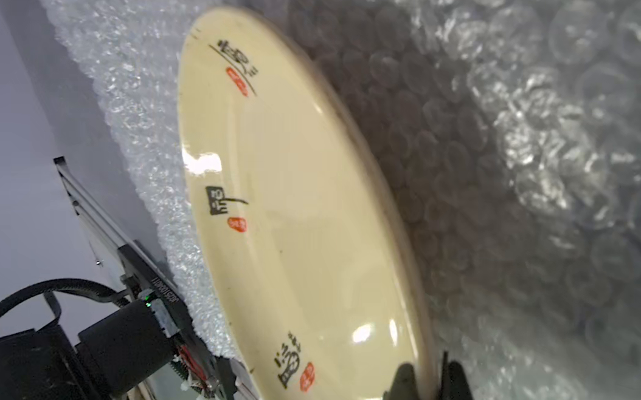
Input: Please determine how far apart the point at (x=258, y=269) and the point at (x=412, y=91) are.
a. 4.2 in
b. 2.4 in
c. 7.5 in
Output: a. 4.2 in
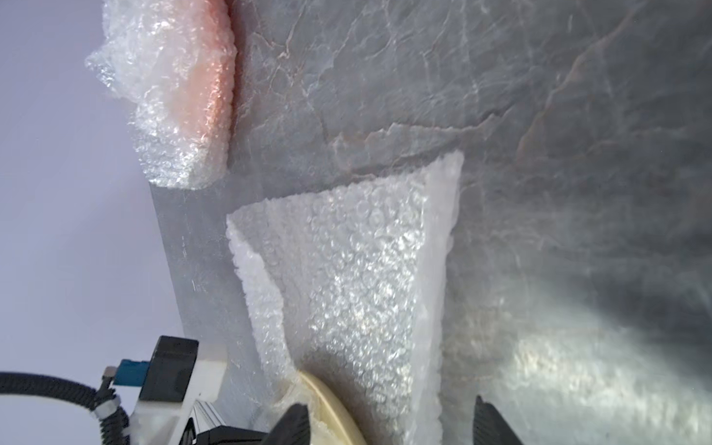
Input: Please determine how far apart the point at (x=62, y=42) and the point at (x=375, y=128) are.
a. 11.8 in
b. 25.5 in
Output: b. 25.5 in
